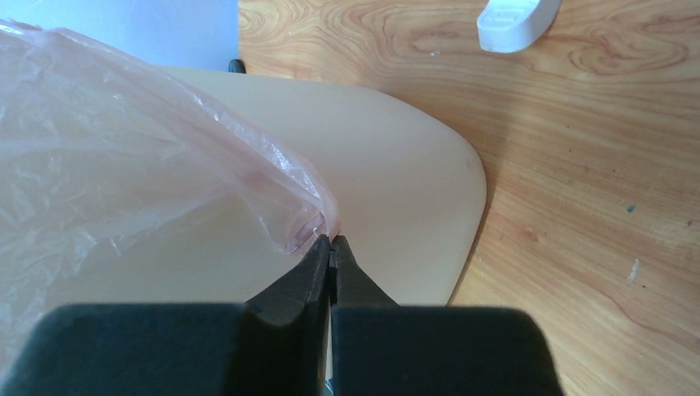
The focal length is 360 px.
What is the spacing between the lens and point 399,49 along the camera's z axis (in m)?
0.291

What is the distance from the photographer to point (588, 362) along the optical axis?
18.5 cm

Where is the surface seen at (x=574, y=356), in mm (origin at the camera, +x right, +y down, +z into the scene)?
(124, 88, 191)

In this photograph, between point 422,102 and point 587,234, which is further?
point 422,102

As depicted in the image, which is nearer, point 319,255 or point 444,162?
point 319,255

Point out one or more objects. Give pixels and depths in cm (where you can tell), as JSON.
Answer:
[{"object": "trash bag", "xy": [124, 166]}, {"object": "trash bin", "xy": [396, 190], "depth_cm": 18.6}]

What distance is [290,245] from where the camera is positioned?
0.148 metres

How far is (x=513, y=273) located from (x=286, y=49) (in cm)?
42.4

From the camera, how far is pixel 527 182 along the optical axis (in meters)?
0.205

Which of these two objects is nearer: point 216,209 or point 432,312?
point 432,312

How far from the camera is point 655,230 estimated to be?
0.507 ft

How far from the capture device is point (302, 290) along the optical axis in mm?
86

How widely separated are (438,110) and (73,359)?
0.849 ft

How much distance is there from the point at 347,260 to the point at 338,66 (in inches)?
12.32

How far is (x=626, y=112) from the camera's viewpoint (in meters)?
0.159

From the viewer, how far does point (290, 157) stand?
0.151 m

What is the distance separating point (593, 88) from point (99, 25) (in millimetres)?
776

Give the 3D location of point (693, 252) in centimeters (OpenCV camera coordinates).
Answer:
(14.2, 2.3, 14.4)
